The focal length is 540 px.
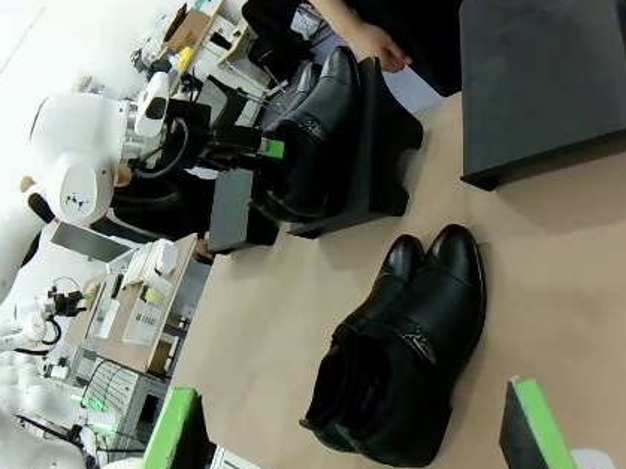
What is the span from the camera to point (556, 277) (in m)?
0.492

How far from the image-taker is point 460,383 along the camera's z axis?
53.3 centimetres

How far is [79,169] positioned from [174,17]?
456.1 cm

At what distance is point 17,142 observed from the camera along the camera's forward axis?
5.012 m

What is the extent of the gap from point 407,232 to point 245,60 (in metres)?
4.263

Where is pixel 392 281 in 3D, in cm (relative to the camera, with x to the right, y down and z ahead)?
(9.3, 5.5, 62.7)

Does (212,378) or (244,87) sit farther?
(244,87)

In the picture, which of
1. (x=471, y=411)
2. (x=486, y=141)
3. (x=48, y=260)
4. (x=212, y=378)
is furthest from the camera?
(x=48, y=260)

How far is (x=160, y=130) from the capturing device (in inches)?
26.67

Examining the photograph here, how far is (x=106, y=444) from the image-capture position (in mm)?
2046

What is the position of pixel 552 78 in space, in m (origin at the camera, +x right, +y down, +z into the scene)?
(0.240, -0.160, 0.494)

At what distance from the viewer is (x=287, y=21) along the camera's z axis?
3.988 meters

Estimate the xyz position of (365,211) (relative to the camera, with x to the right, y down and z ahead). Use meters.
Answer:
(0.071, -0.032, 0.737)

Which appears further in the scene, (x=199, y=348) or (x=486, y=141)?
(x=199, y=348)

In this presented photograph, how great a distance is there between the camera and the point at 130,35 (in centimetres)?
521.0

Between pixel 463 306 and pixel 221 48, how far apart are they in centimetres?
458.2

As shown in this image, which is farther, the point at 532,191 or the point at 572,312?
the point at 532,191

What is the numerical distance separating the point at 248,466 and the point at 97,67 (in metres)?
5.410

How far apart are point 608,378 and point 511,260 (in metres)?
0.185

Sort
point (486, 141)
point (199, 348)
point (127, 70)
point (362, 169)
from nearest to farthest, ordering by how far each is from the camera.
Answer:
1. point (486, 141)
2. point (362, 169)
3. point (199, 348)
4. point (127, 70)

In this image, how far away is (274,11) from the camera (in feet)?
12.807

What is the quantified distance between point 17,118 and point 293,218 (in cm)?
531.4

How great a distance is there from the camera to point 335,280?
83.3cm
